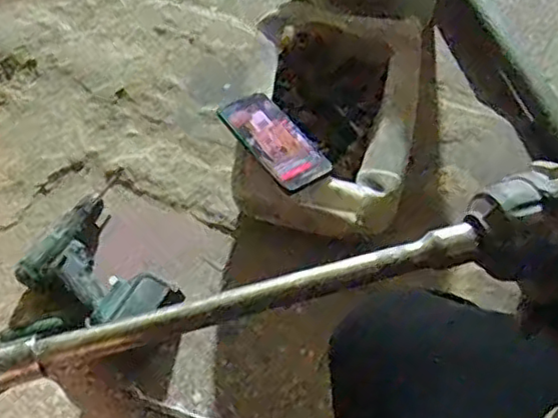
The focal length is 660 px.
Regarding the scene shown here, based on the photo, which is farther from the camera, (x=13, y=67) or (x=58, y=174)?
(x=13, y=67)

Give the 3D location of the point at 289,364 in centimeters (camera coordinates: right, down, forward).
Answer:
(1.4, 21.2, 90.0)

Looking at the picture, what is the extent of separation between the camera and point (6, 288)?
0.979m

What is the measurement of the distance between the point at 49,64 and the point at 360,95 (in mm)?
547

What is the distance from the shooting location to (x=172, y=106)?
1097 millimetres

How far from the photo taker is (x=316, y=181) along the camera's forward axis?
32.41 inches

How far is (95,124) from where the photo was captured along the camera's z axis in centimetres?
109.4

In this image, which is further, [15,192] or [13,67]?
[13,67]

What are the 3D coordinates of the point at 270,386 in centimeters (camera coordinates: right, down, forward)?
(-1.1, 23.8, 88.7)

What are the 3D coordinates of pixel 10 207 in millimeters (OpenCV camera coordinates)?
(-413, -2, 1036)

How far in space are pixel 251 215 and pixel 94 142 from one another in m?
0.307

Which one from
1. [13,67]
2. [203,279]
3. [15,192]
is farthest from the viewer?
[13,67]

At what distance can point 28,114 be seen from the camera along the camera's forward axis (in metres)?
1.116

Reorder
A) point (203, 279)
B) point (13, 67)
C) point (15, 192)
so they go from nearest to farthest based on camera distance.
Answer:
point (203, 279), point (15, 192), point (13, 67)

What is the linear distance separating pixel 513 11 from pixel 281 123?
52.6 centimetres

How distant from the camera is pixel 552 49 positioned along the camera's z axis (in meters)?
1.091

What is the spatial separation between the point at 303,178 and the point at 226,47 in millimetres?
425

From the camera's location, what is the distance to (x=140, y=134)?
42.60 inches

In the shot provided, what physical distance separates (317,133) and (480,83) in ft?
0.975

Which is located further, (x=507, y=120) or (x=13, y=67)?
(x=13, y=67)

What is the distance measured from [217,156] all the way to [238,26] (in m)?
0.265

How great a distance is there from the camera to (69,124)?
1097 millimetres

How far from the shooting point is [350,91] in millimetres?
1030
